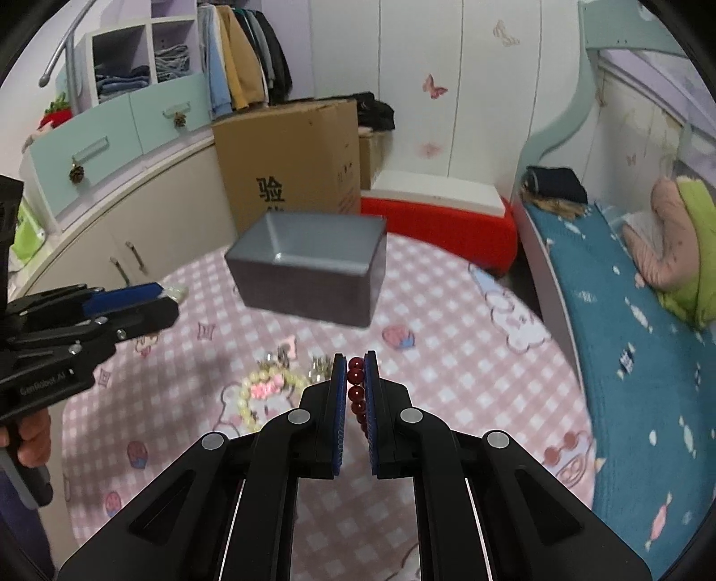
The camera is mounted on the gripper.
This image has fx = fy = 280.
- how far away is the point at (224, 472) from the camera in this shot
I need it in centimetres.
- 5.9 centimetres
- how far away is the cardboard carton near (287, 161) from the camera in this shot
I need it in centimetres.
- 79.6 centimetres
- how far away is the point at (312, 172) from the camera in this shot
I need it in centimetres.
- 81.0 centimetres
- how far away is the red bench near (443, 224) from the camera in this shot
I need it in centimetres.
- 119.9 centimetres
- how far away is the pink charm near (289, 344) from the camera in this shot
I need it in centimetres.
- 25.0 centimetres
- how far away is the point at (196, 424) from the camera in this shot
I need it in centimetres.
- 19.5 centimetres
